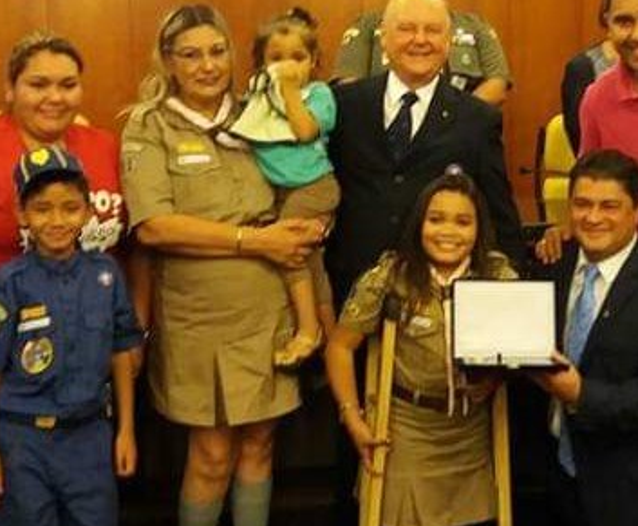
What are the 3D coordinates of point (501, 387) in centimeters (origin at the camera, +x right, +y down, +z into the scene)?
(41, 28, 286)

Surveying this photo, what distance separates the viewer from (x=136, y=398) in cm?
320

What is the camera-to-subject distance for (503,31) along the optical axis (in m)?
6.06

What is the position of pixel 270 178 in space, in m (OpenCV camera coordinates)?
(-0.11, -0.19, 2.88)

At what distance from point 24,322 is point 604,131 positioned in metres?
1.47

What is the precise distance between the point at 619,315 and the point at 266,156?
0.88m

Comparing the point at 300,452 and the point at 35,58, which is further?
the point at 300,452

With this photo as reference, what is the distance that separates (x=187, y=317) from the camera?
2860 mm

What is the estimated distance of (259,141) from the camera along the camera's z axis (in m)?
2.84

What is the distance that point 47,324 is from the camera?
2610 millimetres

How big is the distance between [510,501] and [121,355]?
0.95 m

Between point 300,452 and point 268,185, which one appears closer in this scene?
point 268,185

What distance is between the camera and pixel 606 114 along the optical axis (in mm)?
3113

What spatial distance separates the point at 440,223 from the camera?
277 cm

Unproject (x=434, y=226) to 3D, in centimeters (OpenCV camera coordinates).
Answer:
(25, -8, 278)

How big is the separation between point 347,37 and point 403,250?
6.28 ft

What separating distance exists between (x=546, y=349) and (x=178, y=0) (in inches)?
144

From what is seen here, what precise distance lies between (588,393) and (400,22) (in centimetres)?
94

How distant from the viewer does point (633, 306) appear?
2900mm

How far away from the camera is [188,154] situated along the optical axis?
9.26 feet
